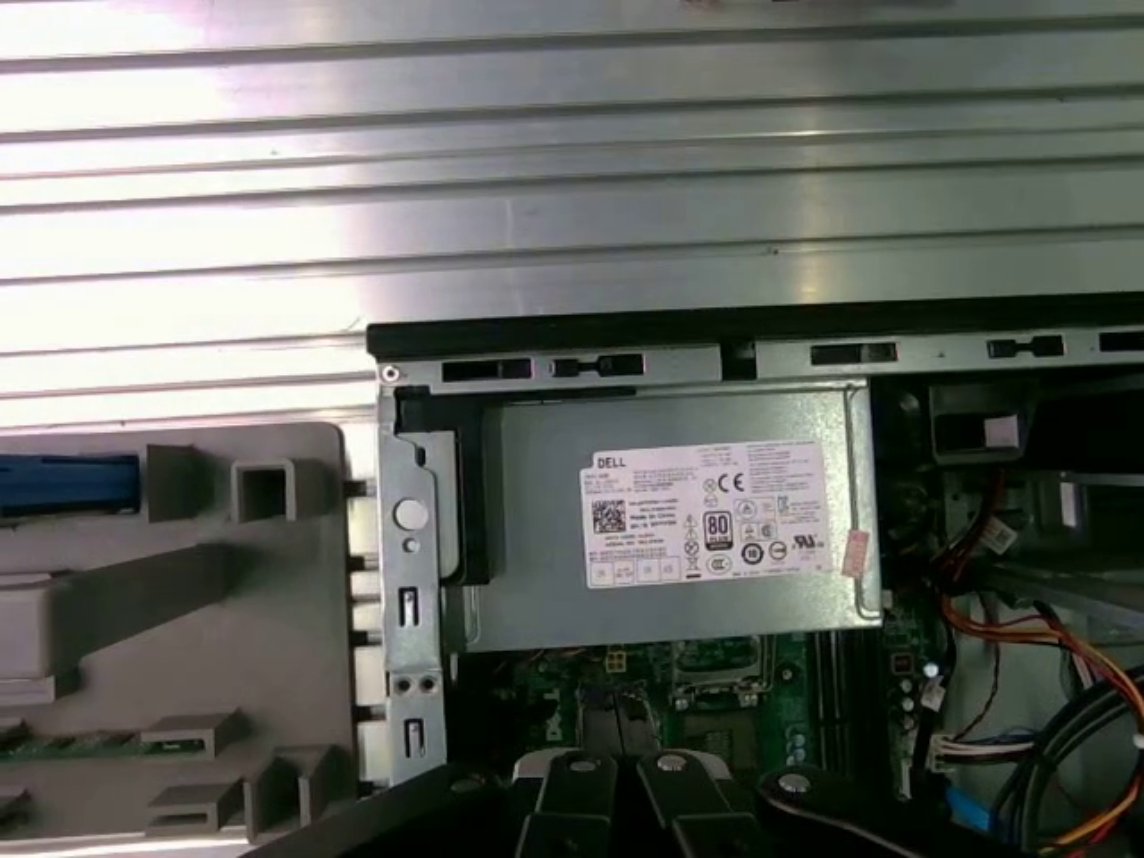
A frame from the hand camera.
the power supply est. width (centimetres): 7.8
closer to camera (the disk vs the power supply): power supply
the power supply longest visible dimension (centimetres): 12.1
